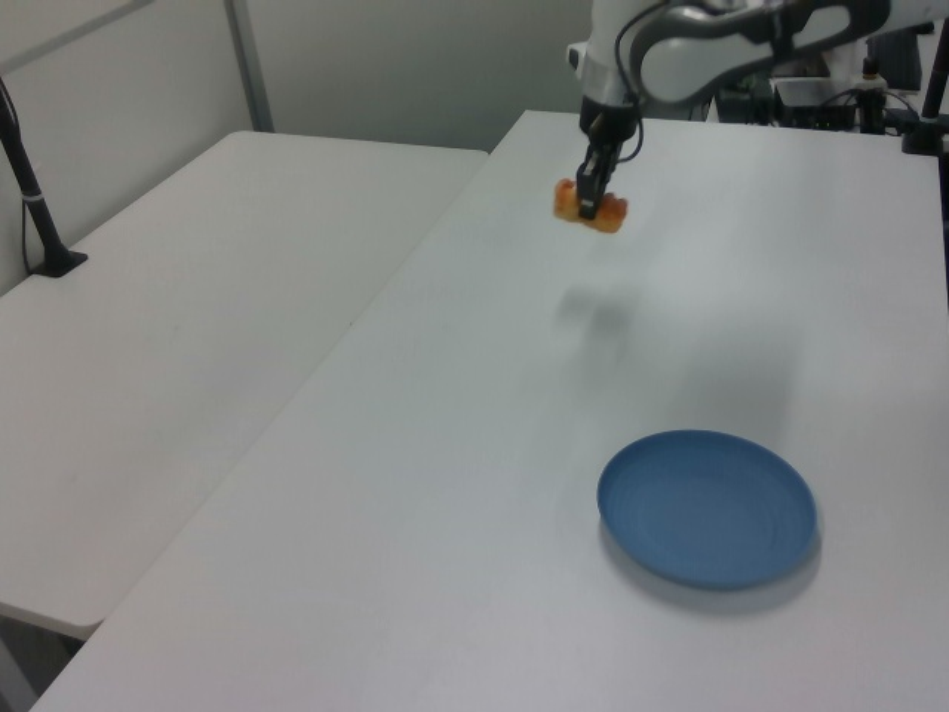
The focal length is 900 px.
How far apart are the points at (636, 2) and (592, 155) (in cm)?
20.6
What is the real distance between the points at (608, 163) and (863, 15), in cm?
37.8
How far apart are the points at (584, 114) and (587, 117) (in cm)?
0.7
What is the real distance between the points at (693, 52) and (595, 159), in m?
0.244
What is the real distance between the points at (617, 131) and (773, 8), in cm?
27.3
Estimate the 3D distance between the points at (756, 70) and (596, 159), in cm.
26.8
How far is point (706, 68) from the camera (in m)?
0.945
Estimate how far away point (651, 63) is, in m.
0.960
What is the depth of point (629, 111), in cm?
112.4
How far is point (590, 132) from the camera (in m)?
1.151
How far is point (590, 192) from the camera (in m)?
1.200
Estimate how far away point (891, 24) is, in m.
0.890
